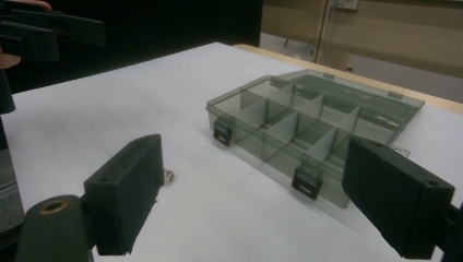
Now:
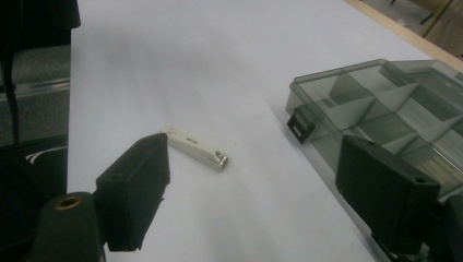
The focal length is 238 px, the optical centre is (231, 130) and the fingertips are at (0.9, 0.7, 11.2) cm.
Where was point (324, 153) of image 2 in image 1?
[248, 148]
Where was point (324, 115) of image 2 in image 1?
[234, 118]
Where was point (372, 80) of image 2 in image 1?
[268, 91]
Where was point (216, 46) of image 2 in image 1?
[143, 102]
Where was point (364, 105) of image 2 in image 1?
[262, 106]
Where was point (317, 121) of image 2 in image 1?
[231, 124]
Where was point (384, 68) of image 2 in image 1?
[272, 81]
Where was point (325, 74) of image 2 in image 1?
[230, 94]
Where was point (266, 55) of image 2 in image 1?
[186, 97]
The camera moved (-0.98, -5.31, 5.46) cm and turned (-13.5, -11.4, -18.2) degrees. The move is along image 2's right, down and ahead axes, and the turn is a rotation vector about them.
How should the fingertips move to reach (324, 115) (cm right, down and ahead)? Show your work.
Match in image 1: (234, 118)
Lens distortion: small
Corrected for the turn = (234, 118) rotated by (13.5, 11.4, 18.2) degrees = (296, 69)
Parallax in y = 69 - 115 = -46 px
Pixels from centre = 69 - 130 = -61 px
Depth = (focal length × move down - pixels from centre × move ahead) / parallax = (238 × (-5.31) - (-61) × 5.46) / (-46) = (-1263.78 - (-333.06)) / (-46) = -930.72 / (-46) = 20.2 cm
Right of the camera = (x - centre x) × depth / focal length = (324 - 231) × 20.2 / 238 = 7.9 cm
Down from the camera = (y - centre y) × depth / focal length = (115 - 130) × 20.2 / 238 = -1.3 cm
From the fingertips = (right, down, depth) - fingertips = (7.9, -1.3, 20.2) - (0.9, 0.7, 11.2) = (7.0, -2.0, 9.0) cm
Between the fingers? no
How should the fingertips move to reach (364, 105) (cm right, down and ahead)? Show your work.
Match in image 1: (262, 106)
Lens distortion: small
Corrected for the turn = (262, 106) rotated by (13.5, 11.4, 18.2) degrees = (331, 65)
Parallax in y = 65 - 105 = -40 px
Pixels from centre = 65 - 130 = -65 px
Depth = (focal length × move down - pixels from centre × move ahead) / parallax = (238 × (-5.31) - (-65) × 5.46) / (-40) = (-1263.78 - (-354.9)) / (-40) = -908.88 / (-40) = 22.7 cm
Right of the camera = (x - centre x) × depth / focal length = (364 - 231) × 22.7 / 238 = 12.7 cm
Down from the camera = (y - centre y) × depth / focal length = (105 - 130) × 22.7 / 238 = -2.4 cm
From the fingertips = (right, down, depth) - fingertips = (12.7, -2.4, 22.7) - (0.9, 0.7, 11.2) = (11.8, -3.1, 11.5) cm
Between the fingers? no
